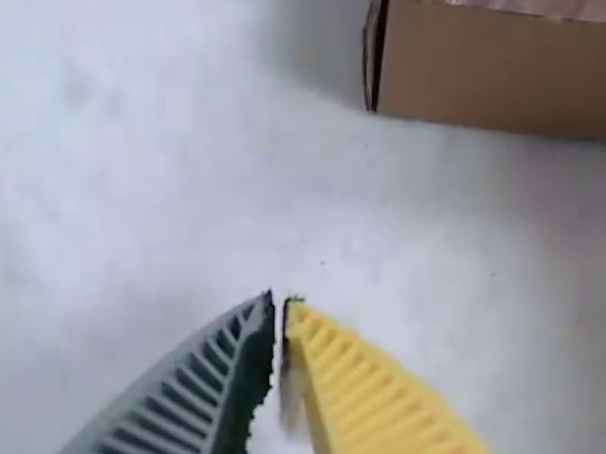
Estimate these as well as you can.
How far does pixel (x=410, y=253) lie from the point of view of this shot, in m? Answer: Approx. 0.169 m
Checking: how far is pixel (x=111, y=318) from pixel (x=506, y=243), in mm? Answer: Approx. 110 mm
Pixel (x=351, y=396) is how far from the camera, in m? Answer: Approx. 0.100 m
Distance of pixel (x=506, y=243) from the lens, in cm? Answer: Approx. 16.9 cm
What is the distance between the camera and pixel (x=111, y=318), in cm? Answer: Approx. 16.6 cm
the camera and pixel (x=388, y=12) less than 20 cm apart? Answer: Yes
